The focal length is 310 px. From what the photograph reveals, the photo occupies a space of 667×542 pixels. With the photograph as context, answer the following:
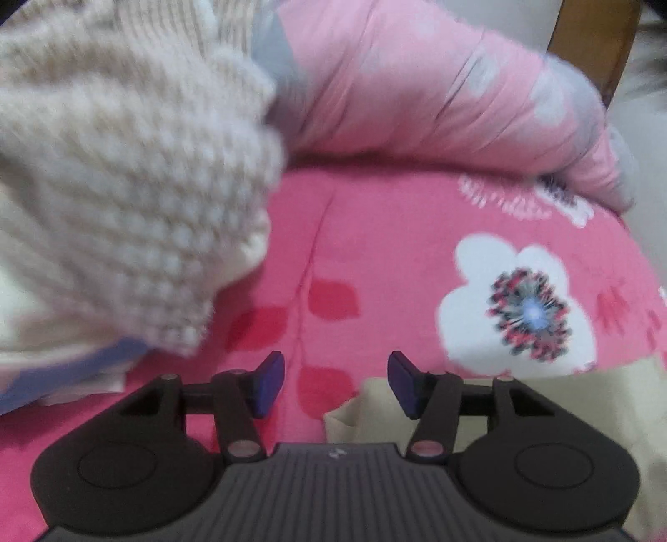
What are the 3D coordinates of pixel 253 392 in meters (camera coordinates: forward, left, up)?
(0.095, 0.026, -0.033)

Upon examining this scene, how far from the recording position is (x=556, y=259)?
0.365m

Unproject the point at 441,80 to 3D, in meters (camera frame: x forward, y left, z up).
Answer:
(0.297, -0.129, 0.249)

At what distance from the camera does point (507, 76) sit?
0.318 m

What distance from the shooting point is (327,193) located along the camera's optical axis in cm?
35.7

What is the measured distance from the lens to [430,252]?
12.79 inches

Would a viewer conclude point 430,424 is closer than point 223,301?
Yes

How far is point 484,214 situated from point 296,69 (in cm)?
30.4

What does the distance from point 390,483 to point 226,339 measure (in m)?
0.206

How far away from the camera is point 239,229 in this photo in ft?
0.466

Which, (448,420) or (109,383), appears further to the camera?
(109,383)

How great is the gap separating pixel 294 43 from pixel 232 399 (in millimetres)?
335

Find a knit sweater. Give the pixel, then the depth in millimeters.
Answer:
(124, 187), 98 millimeters

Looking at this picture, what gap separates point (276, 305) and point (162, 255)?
14.5 cm

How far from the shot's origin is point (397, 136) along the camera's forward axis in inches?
13.81

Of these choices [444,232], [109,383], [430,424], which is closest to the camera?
[430,424]

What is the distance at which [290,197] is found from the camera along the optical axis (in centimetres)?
34.2

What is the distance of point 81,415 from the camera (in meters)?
0.168
